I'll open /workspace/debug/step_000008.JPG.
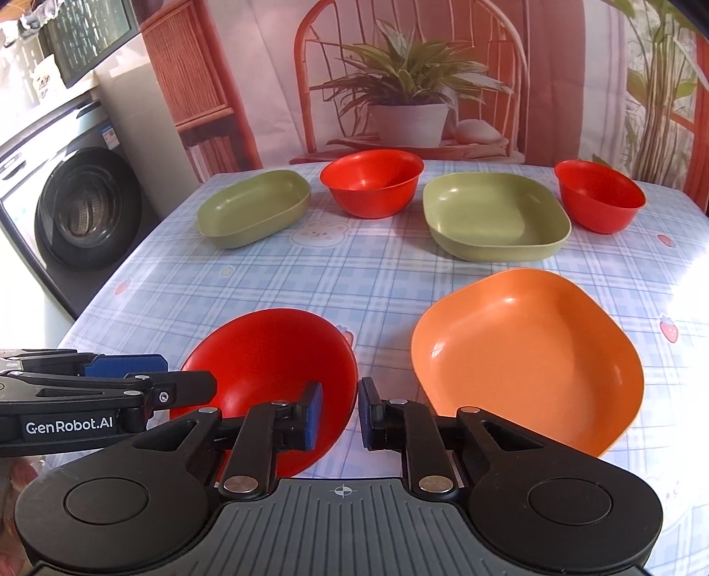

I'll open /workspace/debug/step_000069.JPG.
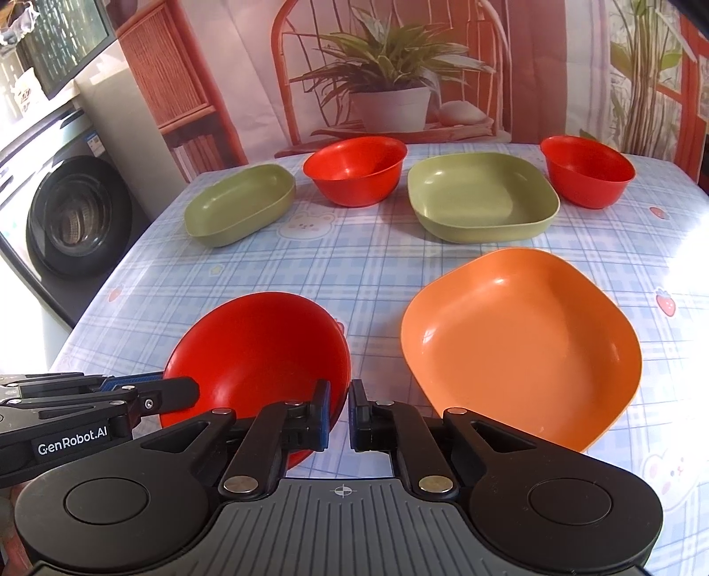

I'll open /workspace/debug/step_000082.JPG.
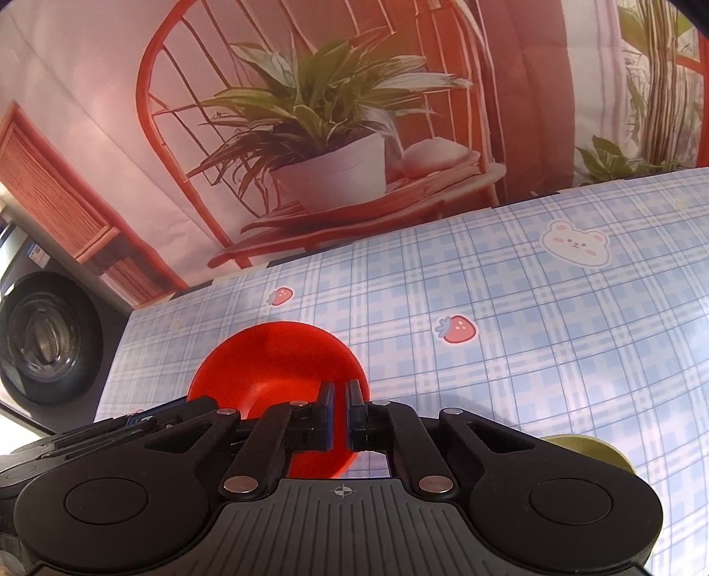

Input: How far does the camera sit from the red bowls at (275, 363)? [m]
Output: 0.208
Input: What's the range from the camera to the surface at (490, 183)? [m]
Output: 0.405
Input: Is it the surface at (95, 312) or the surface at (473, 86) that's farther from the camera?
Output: surface at (95, 312)
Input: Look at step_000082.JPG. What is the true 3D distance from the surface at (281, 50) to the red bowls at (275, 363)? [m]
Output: 0.308
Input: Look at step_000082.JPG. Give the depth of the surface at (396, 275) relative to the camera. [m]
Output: 0.304
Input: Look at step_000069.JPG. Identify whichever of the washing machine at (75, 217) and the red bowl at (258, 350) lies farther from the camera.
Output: washing machine
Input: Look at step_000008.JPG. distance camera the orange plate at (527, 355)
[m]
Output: 0.212
